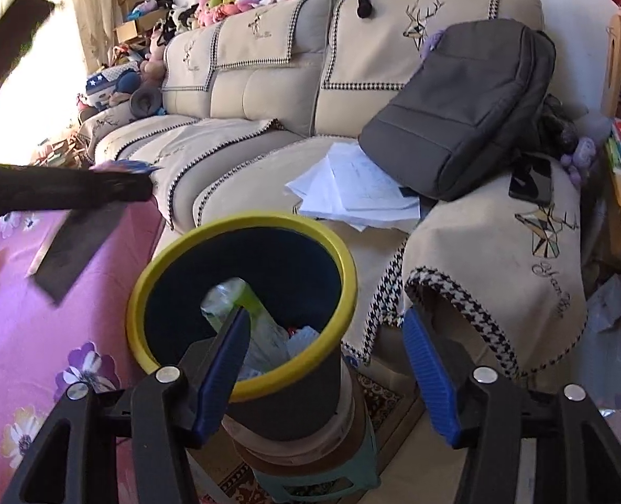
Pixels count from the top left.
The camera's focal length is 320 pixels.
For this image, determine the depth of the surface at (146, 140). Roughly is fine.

56 in

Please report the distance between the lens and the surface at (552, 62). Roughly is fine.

15 in

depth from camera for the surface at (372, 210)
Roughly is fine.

22 in

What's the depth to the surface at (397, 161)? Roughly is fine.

23 in

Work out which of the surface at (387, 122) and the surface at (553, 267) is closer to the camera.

the surface at (553, 267)

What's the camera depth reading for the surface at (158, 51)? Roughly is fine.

71 in

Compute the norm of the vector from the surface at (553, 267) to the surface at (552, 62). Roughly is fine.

15 in

